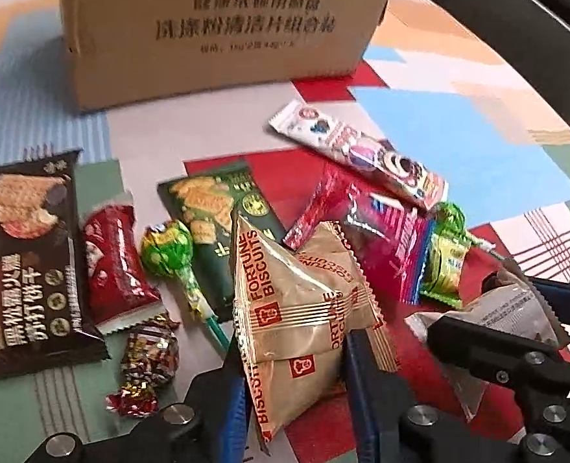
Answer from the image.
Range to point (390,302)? About 20.3 centimeters from the camera.
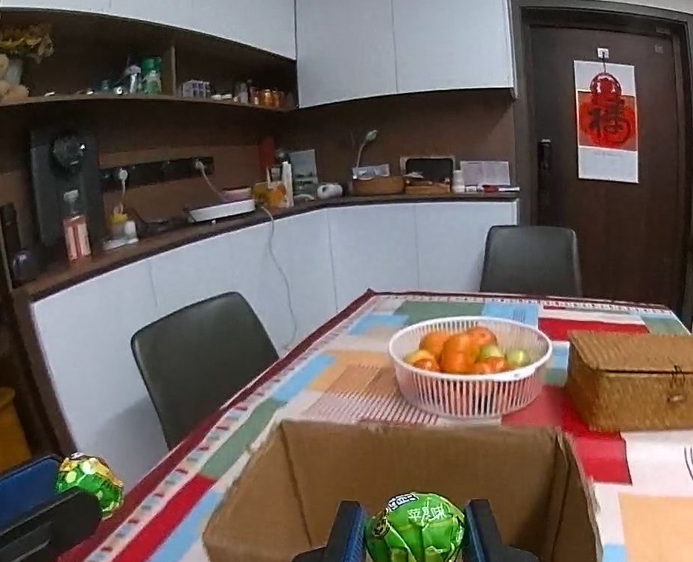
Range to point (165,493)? About 51.4 centimeters from the camera.
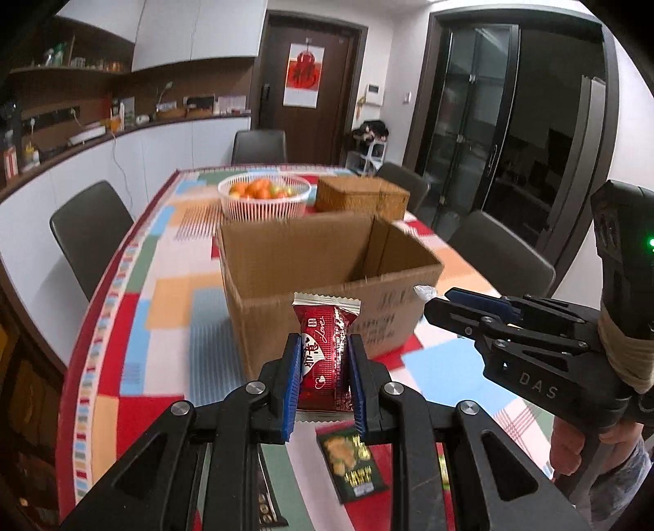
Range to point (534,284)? About 50.9 centimeters from the camera.
